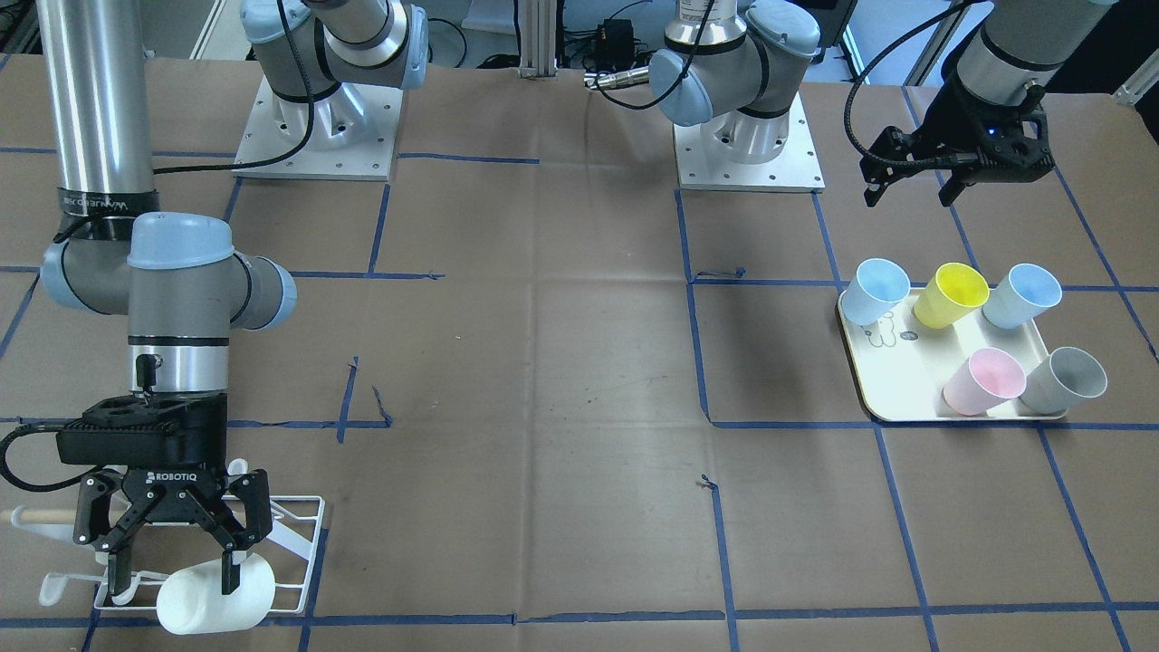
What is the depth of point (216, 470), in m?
0.54
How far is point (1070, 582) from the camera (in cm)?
78.7
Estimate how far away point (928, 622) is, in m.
0.75
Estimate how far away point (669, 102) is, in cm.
94.9
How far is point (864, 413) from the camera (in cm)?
88.3
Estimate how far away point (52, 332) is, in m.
0.89
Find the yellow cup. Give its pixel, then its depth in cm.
(955, 289), 94.5 cm
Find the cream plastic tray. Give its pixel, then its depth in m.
(903, 366), 0.922 m
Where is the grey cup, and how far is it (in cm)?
(1068, 376), 88.2 cm
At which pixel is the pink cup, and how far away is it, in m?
(991, 376), 0.877 m
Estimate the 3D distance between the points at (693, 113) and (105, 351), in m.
0.89
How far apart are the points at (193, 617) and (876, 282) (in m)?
0.94
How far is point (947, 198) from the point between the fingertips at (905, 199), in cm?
4.5
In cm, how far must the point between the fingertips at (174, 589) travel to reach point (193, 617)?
6.1
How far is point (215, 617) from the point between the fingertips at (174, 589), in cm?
7.1
